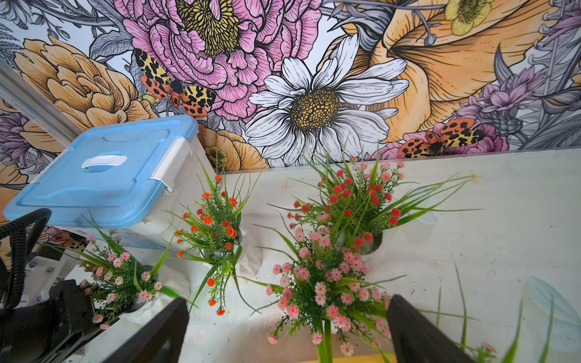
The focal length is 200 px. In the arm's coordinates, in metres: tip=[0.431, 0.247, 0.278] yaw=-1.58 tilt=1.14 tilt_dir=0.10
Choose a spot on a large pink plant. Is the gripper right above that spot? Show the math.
Large pink plant: at (221, 43)
Where the gripper would land: (318, 333)
Gap right in the picture: about -0.113 m
Gap up in the picture: about 0.376 m
Picture right, in the arm's axes = (cos(yaw), sin(yaw)) = (cos(-1.58), sin(-1.58)) = (-0.009, -1.000)
Picture up, in the arm's axes = (-sin(yaw), cos(yaw)) = (1.000, -0.009)
Move = gap right * picture right + gap up * picture up = -0.113 * (-0.009, -1.000) + 0.376 * (1.000, -0.009) = (0.377, 0.110) m
New position = tip + move = (0.431, 0.247) + (0.377, 0.110) = (0.808, 0.357) m
Distance to move = sqrt(0.377^2 + 0.110^2) = 0.393 m
Lined up (within 0.02 m)? 0.393 >= 0.02, so no
